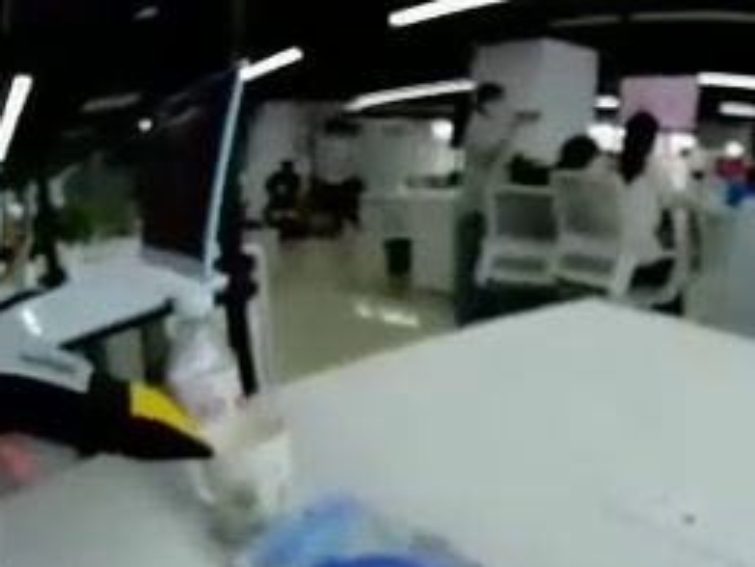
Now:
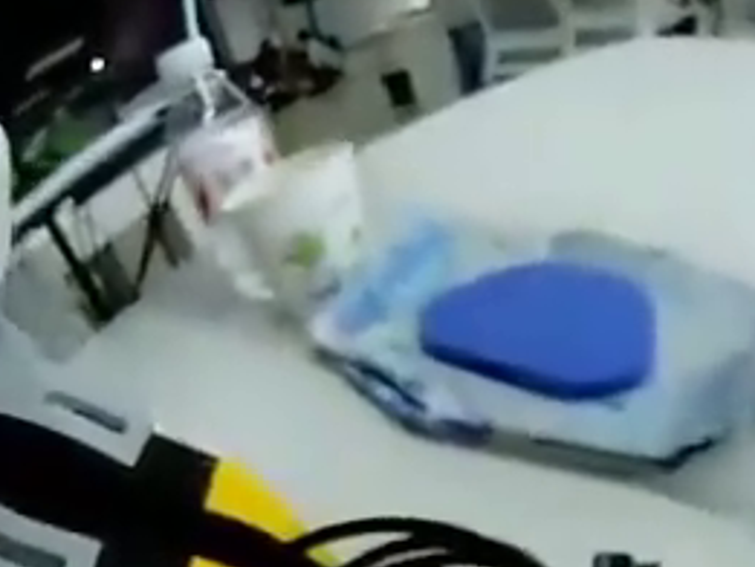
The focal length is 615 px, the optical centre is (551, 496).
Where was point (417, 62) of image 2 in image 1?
[422, 238]
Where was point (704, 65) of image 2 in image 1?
[629, 348]
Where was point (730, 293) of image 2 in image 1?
out of view
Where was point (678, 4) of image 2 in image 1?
[662, 244]
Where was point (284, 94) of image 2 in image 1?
[296, 224]
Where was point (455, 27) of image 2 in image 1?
[466, 214]
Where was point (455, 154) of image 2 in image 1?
[388, 410]
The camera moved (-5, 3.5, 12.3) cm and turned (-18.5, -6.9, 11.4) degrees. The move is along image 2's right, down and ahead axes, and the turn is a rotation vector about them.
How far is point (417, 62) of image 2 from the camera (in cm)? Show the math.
In image 1: (422, 238)
Lens distortion: too large to triangulate
Depth by eye ≈ 339.7 cm
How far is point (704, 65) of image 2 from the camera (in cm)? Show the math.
In image 1: (629, 348)
Lens distortion: too large to triangulate
Depth by eye ≈ 59.2 cm
